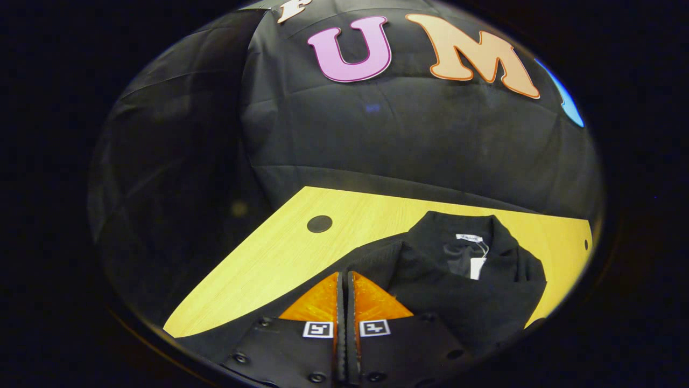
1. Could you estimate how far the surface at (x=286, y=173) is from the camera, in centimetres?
72.6 centimetres
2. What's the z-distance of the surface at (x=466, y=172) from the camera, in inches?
15.4 inches
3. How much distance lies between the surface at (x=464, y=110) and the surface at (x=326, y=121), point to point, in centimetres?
43.5 centimetres
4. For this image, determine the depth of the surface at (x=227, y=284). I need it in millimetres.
210 millimetres
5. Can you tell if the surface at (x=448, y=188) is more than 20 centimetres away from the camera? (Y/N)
Y
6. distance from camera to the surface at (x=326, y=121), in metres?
0.533 metres
